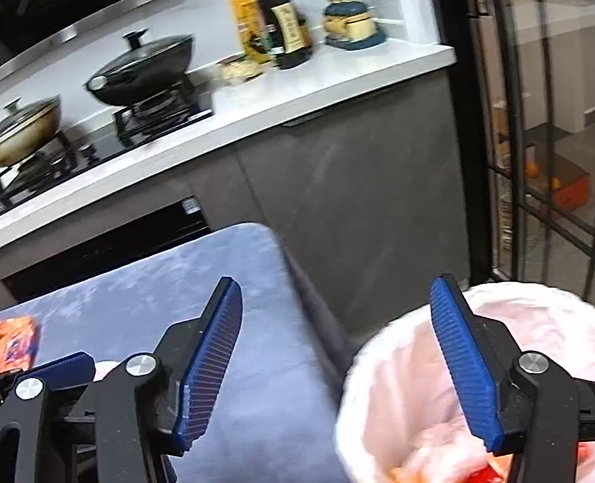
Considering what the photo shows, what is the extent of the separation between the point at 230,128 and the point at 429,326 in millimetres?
579

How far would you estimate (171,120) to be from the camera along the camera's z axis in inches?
35.68

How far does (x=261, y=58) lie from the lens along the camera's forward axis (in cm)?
116.1

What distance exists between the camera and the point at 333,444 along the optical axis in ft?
0.93

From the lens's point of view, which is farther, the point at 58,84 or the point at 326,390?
the point at 58,84

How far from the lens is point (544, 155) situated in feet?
2.31

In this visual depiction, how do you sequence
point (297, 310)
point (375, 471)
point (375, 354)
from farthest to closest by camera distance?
point (297, 310) → point (375, 354) → point (375, 471)

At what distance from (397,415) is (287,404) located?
0.327 ft

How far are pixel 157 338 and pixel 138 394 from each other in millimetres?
388

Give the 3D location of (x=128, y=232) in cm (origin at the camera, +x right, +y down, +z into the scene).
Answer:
(-37.9, -1.0, 85.0)

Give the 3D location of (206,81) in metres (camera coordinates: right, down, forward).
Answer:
(-0.298, -0.501, 1.195)

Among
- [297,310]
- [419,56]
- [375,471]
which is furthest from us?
[419,56]

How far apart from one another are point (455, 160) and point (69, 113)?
4.066ft

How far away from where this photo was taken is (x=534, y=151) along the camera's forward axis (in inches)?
28.82

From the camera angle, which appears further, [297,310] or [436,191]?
[436,191]

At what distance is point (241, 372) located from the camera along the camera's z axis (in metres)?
0.36

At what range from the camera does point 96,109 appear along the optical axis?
3.948 ft

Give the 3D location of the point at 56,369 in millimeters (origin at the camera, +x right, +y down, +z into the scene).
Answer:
(-131, 73, 184)

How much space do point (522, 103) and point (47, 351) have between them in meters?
0.93

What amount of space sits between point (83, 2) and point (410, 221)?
1165 mm

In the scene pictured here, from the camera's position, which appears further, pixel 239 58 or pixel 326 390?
pixel 239 58

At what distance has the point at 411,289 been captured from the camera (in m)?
1.15

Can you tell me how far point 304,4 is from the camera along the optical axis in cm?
117.5
